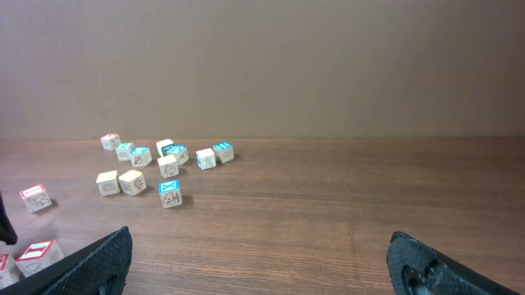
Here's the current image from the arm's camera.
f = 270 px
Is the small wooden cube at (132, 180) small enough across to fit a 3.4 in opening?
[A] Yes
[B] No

[A] Yes

